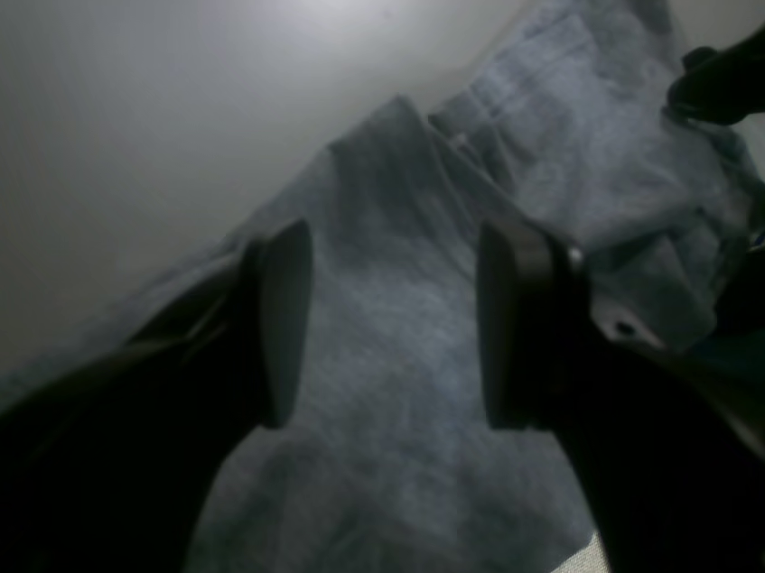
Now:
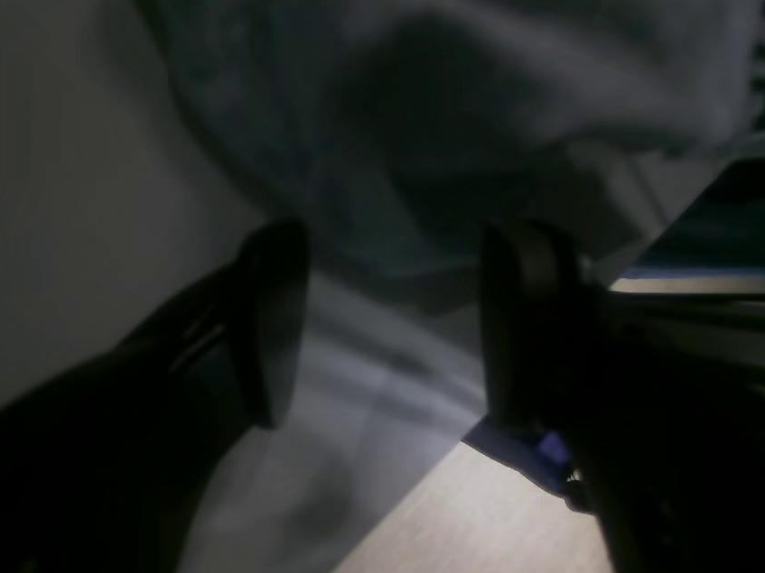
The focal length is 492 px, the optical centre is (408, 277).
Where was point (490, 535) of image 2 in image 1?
out of view
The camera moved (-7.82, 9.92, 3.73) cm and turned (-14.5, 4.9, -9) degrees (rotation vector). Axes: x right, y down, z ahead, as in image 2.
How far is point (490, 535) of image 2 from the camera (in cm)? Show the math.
Match in image 1: out of view, so can't triangulate
Estimated depth ≈ 117.6 cm
